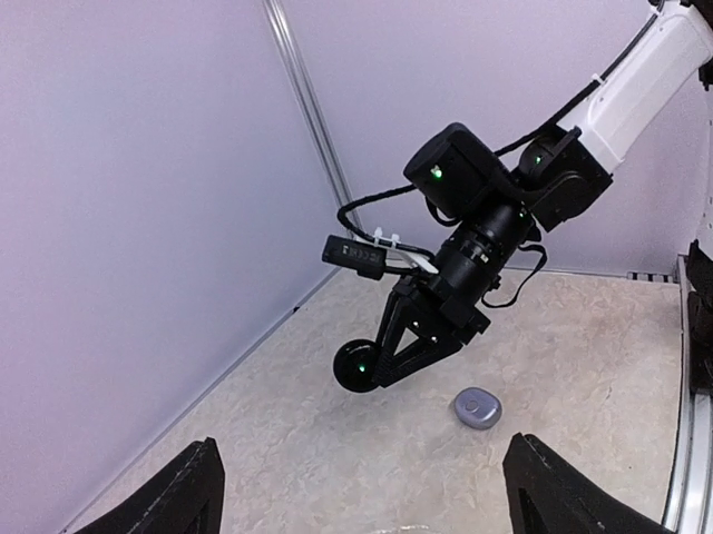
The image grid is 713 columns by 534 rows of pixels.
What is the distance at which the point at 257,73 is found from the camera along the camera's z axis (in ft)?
2.41

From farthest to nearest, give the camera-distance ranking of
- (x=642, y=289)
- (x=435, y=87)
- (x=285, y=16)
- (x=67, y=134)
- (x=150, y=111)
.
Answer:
1. (x=285, y=16)
2. (x=435, y=87)
3. (x=150, y=111)
4. (x=642, y=289)
5. (x=67, y=134)

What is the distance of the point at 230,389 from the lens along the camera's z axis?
2.134ft

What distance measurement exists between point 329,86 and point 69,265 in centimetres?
62.3

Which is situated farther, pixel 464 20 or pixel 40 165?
pixel 464 20

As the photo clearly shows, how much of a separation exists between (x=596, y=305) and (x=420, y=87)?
0.49m

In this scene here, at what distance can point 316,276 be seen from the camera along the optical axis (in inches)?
35.92

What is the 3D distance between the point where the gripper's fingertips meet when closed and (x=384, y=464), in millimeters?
394

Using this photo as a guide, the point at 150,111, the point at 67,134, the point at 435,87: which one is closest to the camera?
the point at 67,134

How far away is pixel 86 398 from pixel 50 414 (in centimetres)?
7.1

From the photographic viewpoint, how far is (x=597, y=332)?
0.49 metres

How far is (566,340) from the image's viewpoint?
0.51 metres

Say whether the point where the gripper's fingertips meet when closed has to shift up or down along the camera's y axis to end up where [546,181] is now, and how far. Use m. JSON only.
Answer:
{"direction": "up", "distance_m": 0.122}

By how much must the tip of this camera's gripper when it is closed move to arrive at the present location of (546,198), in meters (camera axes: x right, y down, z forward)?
(0.154, -0.108, 0.202)

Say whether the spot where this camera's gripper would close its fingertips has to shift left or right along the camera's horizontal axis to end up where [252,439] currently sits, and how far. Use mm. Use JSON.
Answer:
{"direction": "left", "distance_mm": 158}

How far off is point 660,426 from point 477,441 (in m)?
0.23

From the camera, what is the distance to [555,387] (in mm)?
446

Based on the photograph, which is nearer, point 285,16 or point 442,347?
point 442,347

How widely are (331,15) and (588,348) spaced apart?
0.76 metres

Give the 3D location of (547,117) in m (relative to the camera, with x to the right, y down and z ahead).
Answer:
(0.317, -0.252, 0.574)

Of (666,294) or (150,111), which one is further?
(150,111)

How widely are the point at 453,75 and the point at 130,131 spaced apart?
56.4 centimetres

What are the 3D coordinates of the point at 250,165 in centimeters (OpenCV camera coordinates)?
(-21.4, -20.4, 74.6)

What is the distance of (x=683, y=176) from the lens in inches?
18.65

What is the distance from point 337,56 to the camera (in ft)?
2.41

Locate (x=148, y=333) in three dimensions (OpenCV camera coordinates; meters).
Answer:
(-0.358, 0.112, 0.605)

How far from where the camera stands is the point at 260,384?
2.107ft
